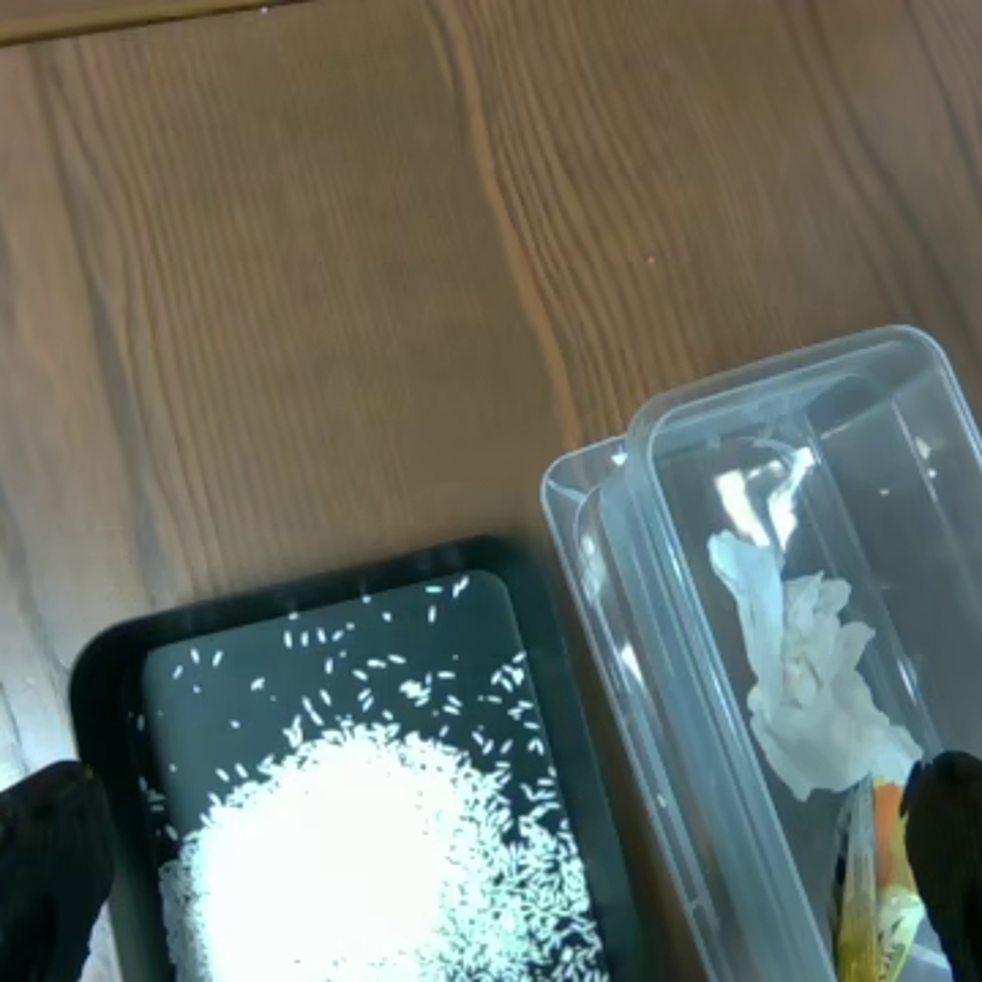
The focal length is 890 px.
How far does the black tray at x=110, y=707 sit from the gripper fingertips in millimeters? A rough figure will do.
Approximately 313 millimeters.
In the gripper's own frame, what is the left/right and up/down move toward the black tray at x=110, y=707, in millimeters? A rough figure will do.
Left by 160 millimeters, then down by 165 millimeters.
